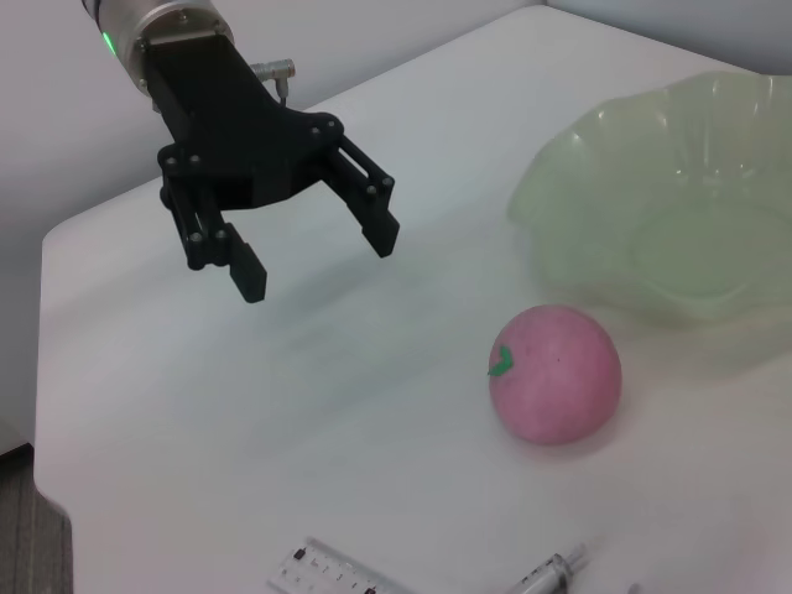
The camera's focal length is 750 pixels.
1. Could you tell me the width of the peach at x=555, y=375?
About 62 mm
